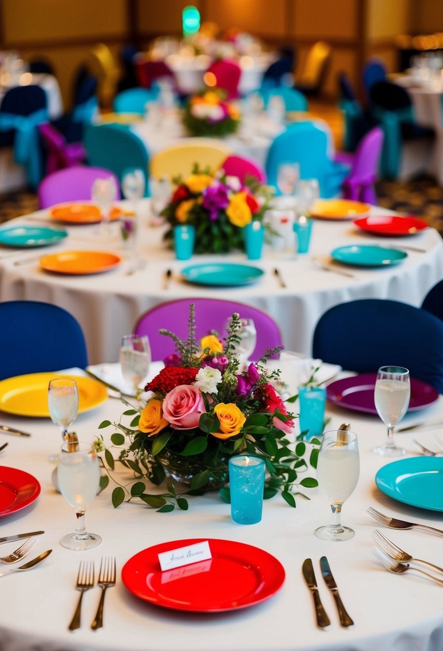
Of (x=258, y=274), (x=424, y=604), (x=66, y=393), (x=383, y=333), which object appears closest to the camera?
(x=424, y=604)

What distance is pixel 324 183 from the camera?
6.28 meters

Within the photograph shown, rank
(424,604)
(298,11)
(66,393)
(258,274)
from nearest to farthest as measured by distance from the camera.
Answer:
(424,604)
(66,393)
(258,274)
(298,11)

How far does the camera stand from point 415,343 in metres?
2.79

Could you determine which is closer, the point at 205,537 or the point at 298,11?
the point at 205,537

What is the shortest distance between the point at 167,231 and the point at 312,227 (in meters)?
0.73

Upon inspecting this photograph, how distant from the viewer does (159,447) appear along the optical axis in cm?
172

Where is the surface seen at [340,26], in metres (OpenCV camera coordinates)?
(1.75, -4.37, 13.20)

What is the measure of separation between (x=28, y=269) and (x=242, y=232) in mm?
886

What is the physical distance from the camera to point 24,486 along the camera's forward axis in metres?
1.85

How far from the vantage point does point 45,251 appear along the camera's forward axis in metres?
3.83

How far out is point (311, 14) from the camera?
13817 millimetres

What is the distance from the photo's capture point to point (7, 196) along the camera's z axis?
8.87 metres

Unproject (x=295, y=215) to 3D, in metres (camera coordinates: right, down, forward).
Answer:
(0.31, -0.47, 3.83)

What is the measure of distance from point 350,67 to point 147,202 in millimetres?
9318

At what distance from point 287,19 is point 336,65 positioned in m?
1.40

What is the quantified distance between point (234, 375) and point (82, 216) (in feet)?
8.85

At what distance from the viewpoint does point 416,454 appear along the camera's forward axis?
2050mm

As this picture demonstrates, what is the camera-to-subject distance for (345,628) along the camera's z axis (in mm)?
1393

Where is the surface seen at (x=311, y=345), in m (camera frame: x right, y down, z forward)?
(0.35, 0.08, 3.55)

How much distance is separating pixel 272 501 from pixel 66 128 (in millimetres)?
7164

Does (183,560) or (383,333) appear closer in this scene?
(183,560)
